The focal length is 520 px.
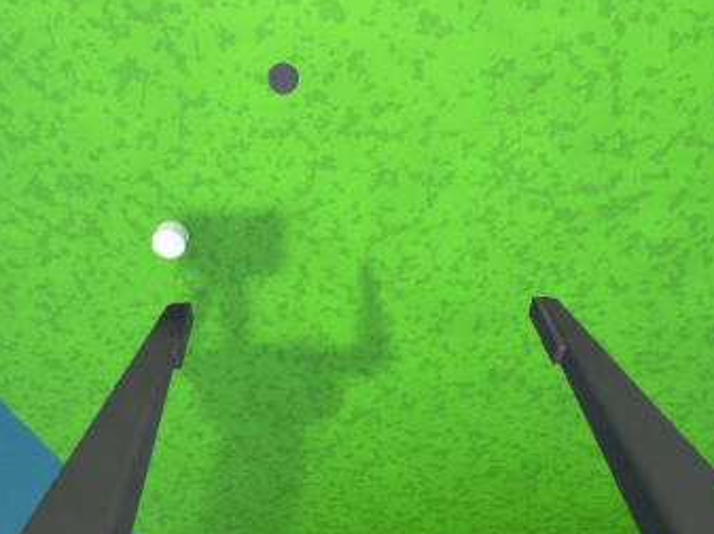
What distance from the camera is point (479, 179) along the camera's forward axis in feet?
1.442

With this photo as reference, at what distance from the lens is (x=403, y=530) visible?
0.815 m

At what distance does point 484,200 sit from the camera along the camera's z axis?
17.85 inches

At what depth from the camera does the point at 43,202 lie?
1.379 ft

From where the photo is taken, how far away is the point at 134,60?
0.352 meters

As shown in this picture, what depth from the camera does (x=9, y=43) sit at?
336mm

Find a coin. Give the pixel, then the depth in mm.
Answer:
(282, 77), 368 mm

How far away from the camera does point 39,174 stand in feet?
1.324

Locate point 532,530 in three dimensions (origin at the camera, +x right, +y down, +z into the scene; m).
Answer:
(0.249, 0.378, 0.830)

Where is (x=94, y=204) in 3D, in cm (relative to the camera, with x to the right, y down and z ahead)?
(-22.9, -5.5, 42.6)

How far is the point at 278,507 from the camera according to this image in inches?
29.90

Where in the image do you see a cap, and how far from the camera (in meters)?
(170, 240), 0.437 meters
